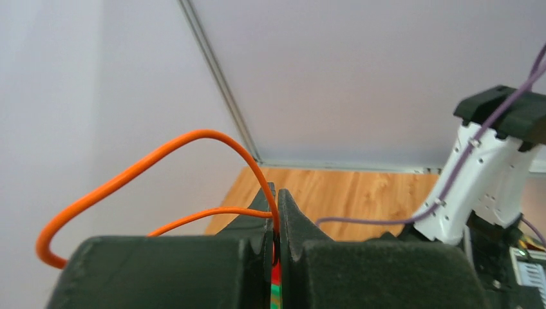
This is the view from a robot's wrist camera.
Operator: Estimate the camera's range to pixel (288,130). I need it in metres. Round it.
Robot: 1.03 m.
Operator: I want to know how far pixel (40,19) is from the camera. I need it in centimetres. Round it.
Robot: 52 cm.
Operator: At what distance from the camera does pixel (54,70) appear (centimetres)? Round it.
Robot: 54 cm.
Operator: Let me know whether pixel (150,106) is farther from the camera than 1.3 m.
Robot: No.
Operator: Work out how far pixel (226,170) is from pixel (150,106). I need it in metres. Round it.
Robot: 0.38 m.
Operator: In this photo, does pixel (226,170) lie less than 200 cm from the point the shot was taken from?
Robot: Yes.
